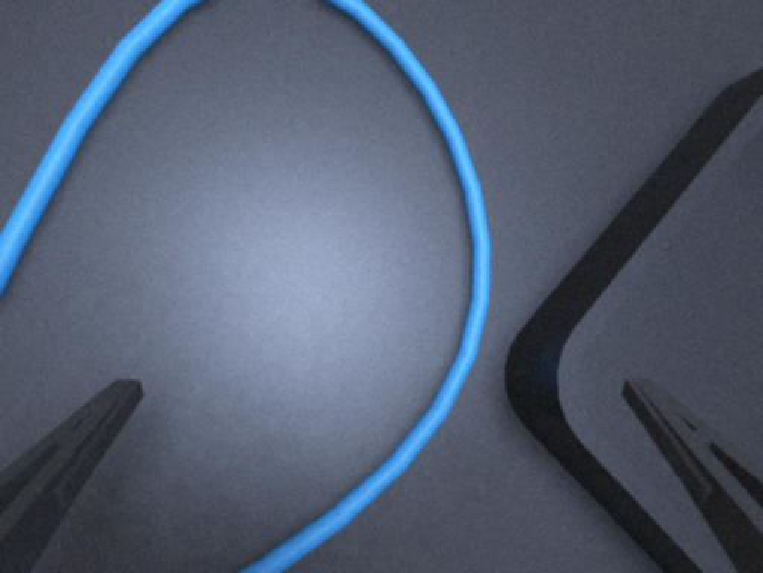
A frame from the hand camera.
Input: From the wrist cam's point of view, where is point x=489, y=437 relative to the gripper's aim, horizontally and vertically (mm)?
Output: Approximately 40 millimeters to the right and 60 millimeters down.
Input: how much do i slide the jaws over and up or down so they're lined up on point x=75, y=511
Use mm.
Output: Correction is 91 millimeters to the left and 53 millimeters down.
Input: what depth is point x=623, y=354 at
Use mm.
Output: Approximately 199 millimeters.
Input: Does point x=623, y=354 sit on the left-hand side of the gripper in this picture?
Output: Nope
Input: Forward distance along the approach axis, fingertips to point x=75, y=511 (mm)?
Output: I'd say 10 millimeters.
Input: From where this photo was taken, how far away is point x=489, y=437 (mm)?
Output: Roughly 183 millimeters from the viewpoint.
